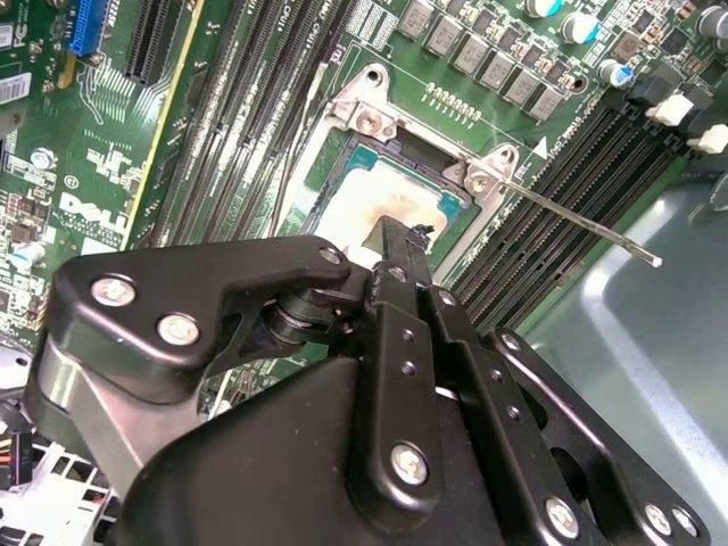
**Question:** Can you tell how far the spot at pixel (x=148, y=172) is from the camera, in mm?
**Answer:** 133 mm

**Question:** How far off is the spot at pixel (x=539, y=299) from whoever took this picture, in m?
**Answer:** 0.199 m

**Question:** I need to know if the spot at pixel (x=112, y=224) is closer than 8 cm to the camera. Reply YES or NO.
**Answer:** NO

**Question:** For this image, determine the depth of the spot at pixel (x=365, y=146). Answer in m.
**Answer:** 0.157 m

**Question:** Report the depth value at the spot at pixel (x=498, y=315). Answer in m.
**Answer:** 0.204 m

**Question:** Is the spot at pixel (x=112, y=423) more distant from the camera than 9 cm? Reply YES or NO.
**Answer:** NO

